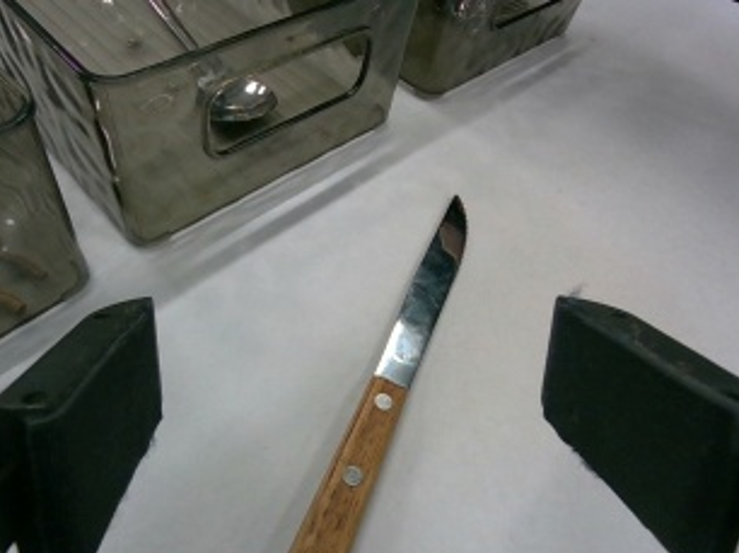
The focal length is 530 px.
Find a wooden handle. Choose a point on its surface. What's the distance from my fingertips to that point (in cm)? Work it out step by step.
Where the fingertips would meet: at (355, 325), depth ≈ 11.4 cm
Wooden handle: at (324, 539), depth ≈ 14.4 cm
Ahead = object depth - fingertip depth = 14.4 - 11.4 = 3.0 cm
Right of the fingertips ≈ -0.6 cm
Down from the fingertips ≈ 6.1 cm
Total distance = sqrt(ahead^2 + right^2 + down^2) = sqrt(3.0^2 + (-0.6)^2 + 6.1^2) = 6.8 cm
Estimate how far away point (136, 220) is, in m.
0.199
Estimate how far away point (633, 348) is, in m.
0.075
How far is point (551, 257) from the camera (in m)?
0.232
